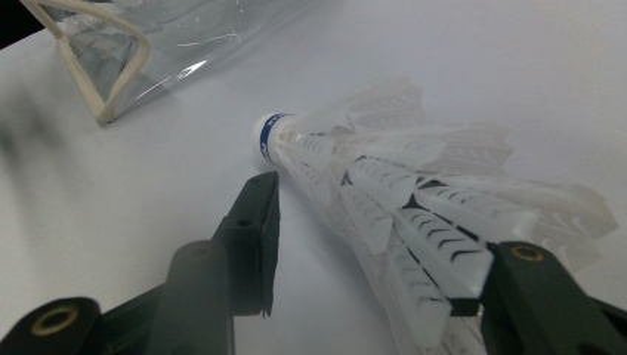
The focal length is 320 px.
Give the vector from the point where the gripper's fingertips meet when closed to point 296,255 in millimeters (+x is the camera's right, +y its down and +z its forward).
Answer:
(-16, 26, 22)

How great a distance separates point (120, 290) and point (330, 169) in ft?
0.375

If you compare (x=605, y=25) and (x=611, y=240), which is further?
(x=605, y=25)

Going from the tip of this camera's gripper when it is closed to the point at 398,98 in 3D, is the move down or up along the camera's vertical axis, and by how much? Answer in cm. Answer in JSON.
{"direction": "up", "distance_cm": 4.9}

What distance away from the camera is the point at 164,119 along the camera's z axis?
216 mm

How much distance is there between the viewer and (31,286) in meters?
0.159

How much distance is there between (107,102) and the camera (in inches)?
8.69

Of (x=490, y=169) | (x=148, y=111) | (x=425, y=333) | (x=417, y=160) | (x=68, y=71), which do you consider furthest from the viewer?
(x=68, y=71)

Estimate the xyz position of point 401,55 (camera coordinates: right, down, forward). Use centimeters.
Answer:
(5.5, -7.5, 19.8)

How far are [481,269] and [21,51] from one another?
48.6 cm

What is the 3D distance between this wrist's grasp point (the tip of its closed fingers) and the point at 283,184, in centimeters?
5.1

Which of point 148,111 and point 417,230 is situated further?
point 148,111

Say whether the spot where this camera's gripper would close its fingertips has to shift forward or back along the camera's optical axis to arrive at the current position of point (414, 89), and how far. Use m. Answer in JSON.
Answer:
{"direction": "forward", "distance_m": 0.064}

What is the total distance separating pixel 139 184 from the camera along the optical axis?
0.601 ft

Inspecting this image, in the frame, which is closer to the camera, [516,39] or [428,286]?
[428,286]

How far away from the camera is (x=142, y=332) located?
0.208ft

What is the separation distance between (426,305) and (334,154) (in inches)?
2.12

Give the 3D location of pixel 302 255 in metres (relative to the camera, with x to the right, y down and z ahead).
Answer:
(-0.004, 0.032, 0.133)

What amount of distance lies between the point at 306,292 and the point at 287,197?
4.6 cm

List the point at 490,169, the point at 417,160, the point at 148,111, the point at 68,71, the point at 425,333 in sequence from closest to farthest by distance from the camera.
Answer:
the point at 425,333 < the point at 417,160 < the point at 490,169 < the point at 148,111 < the point at 68,71

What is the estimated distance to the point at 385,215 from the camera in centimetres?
8.7

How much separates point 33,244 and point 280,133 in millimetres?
154

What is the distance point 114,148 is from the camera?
21.0 cm

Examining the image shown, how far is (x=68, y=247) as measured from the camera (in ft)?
0.550

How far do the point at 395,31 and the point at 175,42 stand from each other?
7.35 inches

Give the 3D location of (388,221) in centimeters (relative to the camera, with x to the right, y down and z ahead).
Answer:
(2.0, 1.2, 8.5)

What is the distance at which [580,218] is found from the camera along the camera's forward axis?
0.095 meters
